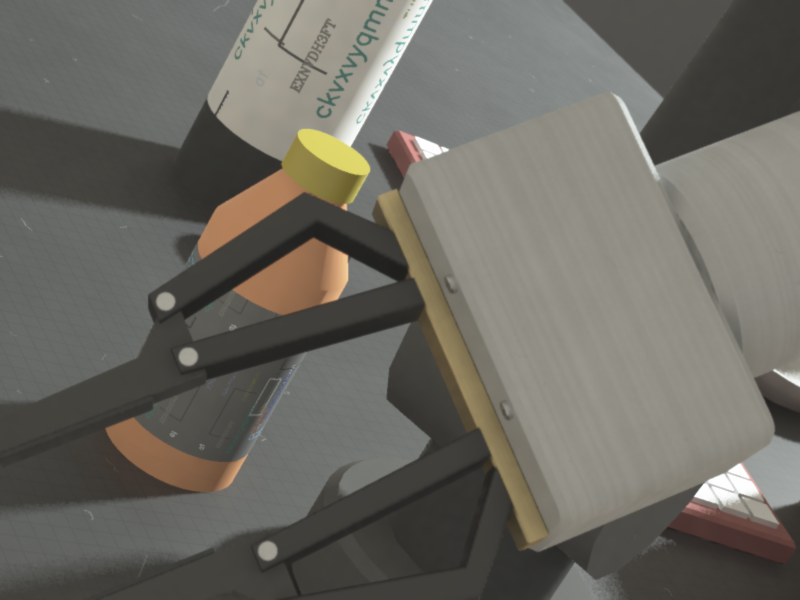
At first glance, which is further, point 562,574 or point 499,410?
point 562,574

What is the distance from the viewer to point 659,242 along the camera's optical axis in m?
0.498

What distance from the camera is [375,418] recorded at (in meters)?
0.906

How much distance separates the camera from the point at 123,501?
74.2 cm

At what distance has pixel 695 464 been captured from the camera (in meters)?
0.486

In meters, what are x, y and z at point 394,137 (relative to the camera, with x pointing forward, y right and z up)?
(1.221, -0.003, 0.098)

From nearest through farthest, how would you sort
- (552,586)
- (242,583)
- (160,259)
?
(242,583), (552,586), (160,259)

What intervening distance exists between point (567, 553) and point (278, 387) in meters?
0.131

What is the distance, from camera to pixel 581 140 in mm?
503

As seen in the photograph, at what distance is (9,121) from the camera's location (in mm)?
981

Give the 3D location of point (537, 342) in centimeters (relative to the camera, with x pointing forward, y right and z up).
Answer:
(48.7, 3.3, -1.0)

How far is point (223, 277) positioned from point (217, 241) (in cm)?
24.1

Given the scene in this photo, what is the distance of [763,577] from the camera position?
0.971 metres

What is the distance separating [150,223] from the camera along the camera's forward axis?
96.2cm

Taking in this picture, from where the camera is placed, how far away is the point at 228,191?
1.010 meters

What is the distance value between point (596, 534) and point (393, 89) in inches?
27.12

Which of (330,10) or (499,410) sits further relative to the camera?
(330,10)

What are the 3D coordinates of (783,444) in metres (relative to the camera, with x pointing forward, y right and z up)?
(1.139, 0.216, -0.081)

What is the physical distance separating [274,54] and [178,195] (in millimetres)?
87

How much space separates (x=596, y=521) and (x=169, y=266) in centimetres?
46.3

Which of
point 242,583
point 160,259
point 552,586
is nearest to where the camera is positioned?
point 242,583

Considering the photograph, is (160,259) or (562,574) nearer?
(562,574)

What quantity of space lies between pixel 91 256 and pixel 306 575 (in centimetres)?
22.4
